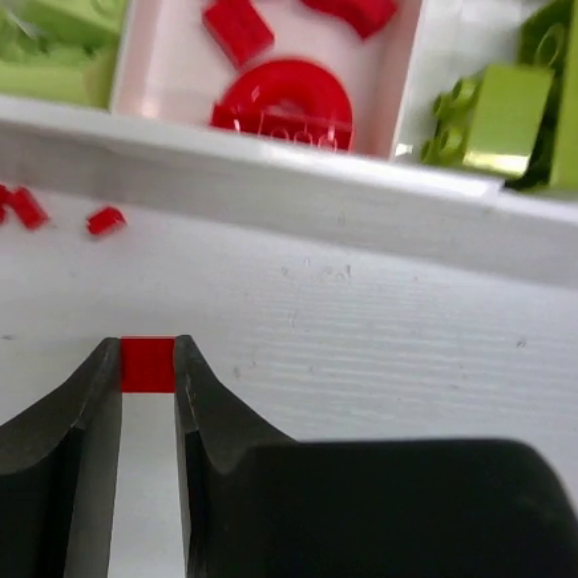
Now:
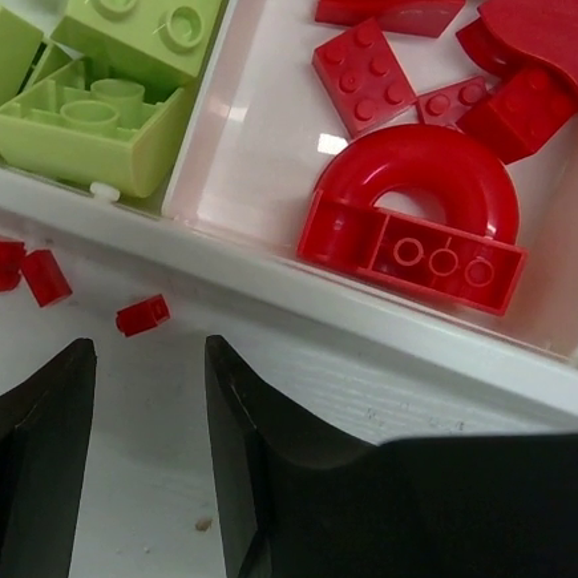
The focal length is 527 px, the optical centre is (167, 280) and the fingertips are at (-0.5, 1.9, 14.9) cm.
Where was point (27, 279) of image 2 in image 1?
[15, 209]
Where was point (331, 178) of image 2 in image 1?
[227, 99]
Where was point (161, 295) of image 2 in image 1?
[117, 207]
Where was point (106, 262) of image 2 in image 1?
[72, 191]
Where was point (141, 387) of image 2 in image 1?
[113, 281]
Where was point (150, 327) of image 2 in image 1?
[113, 232]
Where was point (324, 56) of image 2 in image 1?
[210, 17]
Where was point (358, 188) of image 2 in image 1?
[245, 103]
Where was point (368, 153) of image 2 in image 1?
[250, 80]
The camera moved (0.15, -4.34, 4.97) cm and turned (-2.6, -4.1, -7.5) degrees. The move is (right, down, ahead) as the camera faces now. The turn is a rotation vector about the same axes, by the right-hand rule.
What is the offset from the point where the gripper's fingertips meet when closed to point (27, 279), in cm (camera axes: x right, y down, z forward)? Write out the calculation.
Match in image 1: (15, 209)
Lens distortion: small
With the camera's turn undone = (15, 209) rotated by (2.6, 4.1, 7.5) degrees = (66, 169)
Disparity in y = 169 - 279 = -110 px
Pixels from centre = 169 - 280 = -111 px
Depth = (focal length * move down - pixels from centre * move ahead) / disparity = (527 * (-4.34) - (-111) * 4.97) / (-110) = (-2287.18 - (-551.67)) / (-110) = -1735.51 / (-110) = 15.8 cm
Right of the camera = (x - centre x) * depth / focal length = (27 - 167) * 15.8 / 527 = -4.2 cm
Down from the camera = (y - centre y) * depth / focal length = (279 - 280) * 15.8 / 527 = 0.0 cm
From the fingertips = (right, down, depth) - fingertips = (-4.2, 0.0, 15.8) - (-0.5, 1.9, 14.9) = (-3.7, -1.9, 0.9) cm
Between the fingers? no
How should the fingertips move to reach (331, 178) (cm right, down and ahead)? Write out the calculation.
Match in image 1: (227, 99)
Lens distortion: small
With the camera's turn undone = (227, 99) rotated by (2.6, 4.1, 7.5) degrees = (292, 82)
Disparity in y = 82 - 178 = -96 px
Pixels from centre = 82 - 280 = -198 px
Depth = (focal length * move down - pixels from centre * move ahead) / disparity = (527 * (-4.34) - (-198) * 4.97) / (-96) = (-2287.18 - (-984.06)) / (-96) = -1303.12 / (-96) = 13.6 cm
Right of the camera = (x - centre x) * depth / focal length = (331 - 167) * 13.6 / 527 = 4.2 cm
Down from the camera = (y - centre y) * depth / focal length = (178 - 280) * 13.6 / 527 = -2.6 cm
From the fingertips = (right, down, depth) - fingertips = (4.2, -2.6, 13.6) - (-0.5, 1.9, 14.9) = (4.7, -4.5, -1.3) cm
Between the fingers? no
